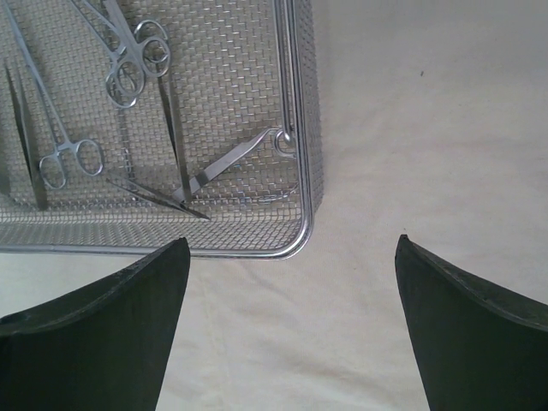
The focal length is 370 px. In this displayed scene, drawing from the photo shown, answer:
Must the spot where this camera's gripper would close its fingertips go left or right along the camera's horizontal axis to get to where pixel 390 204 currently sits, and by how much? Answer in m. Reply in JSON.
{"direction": "right", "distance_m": 0.073}

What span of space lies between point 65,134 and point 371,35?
0.262 metres

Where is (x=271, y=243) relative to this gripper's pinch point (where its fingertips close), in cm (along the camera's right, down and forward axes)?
(-0.8, 0.6, 7.8)

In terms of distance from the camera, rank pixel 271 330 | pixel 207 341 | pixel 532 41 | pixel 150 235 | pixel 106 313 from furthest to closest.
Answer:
1. pixel 207 341
2. pixel 271 330
3. pixel 150 235
4. pixel 532 41
5. pixel 106 313

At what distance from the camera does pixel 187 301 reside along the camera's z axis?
0.324 metres

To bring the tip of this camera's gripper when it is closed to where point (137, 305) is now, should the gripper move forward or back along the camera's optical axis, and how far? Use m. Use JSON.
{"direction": "back", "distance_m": 0.048}

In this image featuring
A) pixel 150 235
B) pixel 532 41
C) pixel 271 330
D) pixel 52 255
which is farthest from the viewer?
pixel 52 255

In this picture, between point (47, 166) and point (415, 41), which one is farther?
point (47, 166)

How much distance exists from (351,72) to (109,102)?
19.5cm

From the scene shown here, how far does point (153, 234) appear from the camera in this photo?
11.03 inches

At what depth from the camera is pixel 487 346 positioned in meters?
0.076

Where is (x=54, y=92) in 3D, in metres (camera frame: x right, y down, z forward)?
(-0.185, -0.095, 0.320)

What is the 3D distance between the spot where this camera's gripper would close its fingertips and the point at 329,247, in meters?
0.127

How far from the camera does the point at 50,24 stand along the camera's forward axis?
306 millimetres

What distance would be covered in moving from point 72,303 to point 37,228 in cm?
30.0

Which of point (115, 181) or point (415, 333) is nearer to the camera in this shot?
point (415, 333)

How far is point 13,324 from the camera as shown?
0.233ft

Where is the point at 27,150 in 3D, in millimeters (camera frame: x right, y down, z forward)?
(-221, -50, 343)

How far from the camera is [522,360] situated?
64 millimetres

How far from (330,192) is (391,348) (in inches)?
5.01

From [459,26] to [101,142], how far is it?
11.01 inches

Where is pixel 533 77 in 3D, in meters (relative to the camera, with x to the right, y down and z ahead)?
(0.152, -0.075, 0.206)

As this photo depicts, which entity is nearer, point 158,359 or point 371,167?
point 158,359

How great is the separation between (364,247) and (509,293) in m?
0.172

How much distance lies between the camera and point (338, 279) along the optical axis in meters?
0.274

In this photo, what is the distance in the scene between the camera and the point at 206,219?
0.975 ft

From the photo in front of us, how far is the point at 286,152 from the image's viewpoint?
10.42 inches
